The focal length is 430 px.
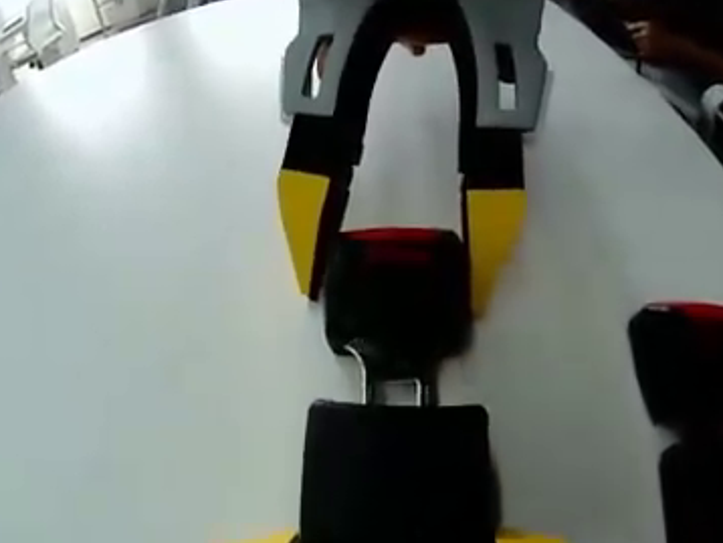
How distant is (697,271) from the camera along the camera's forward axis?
0.168 metres

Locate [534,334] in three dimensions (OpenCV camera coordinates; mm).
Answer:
(67, 23, 155)

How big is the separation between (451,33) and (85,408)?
0.734 feet

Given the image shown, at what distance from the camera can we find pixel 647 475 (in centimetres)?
11.5

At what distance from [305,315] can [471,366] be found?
2.65 inches

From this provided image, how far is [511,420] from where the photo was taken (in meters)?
0.135

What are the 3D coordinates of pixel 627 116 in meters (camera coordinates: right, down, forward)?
(0.190, -0.121, 0.255)

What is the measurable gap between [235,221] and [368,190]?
2.67 inches

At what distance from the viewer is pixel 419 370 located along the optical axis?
0.141 meters

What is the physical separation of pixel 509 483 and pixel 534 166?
0.166 meters

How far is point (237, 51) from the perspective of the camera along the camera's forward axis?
35.6cm

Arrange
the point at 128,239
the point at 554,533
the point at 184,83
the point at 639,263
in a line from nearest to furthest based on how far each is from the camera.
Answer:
the point at 554,533
the point at 639,263
the point at 128,239
the point at 184,83

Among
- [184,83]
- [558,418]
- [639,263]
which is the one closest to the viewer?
[558,418]

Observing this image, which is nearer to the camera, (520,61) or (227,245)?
(520,61)

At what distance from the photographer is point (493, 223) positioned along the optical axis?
0.145m

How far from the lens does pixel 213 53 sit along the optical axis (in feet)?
1.194

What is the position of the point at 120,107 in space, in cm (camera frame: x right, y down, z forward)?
(-21.5, -15.3, 32.0)

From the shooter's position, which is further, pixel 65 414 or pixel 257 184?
pixel 257 184

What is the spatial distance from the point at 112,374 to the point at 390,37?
7.34 inches

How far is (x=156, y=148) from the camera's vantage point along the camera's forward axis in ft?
0.861

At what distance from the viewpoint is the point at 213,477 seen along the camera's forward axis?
0.131 metres

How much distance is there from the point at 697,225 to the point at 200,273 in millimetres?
265

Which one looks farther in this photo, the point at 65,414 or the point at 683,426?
the point at 65,414
